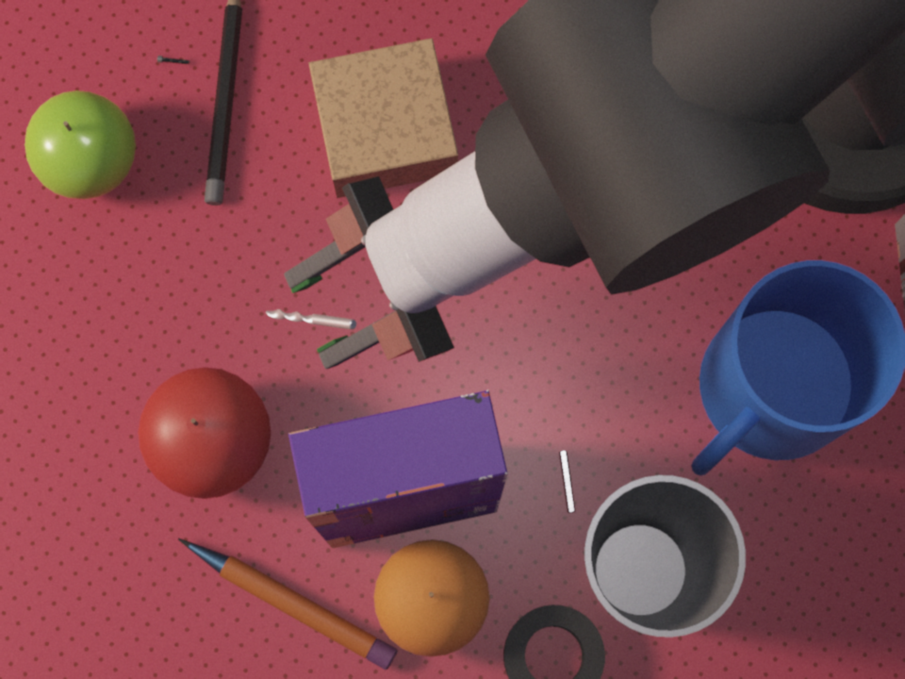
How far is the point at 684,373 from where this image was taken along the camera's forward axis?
953mm

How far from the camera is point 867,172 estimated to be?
94.0 centimetres

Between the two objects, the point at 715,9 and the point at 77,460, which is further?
the point at 77,460

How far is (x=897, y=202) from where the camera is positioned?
95.7 centimetres

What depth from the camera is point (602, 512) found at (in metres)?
0.824

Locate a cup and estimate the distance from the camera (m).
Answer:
[665,555], 0.928 m

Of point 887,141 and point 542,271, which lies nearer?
point 887,141

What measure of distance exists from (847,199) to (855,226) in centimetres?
3.4

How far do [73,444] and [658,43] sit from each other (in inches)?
17.81

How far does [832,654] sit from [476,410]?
28.8 cm

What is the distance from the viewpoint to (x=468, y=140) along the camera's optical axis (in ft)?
3.216

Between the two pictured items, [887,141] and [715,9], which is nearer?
[715,9]

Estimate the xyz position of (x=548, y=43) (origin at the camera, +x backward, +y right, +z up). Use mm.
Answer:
(-662, 38, 117)

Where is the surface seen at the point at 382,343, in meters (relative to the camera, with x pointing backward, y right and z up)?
(-0.824, -0.035, -0.002)

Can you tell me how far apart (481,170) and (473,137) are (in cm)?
26.9

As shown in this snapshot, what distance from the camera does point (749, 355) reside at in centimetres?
95.1

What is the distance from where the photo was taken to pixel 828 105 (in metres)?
0.908

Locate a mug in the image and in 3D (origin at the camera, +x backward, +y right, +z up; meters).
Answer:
(799, 363), at (-0.950, 0.197, -0.014)

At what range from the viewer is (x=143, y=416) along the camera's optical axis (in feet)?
2.944
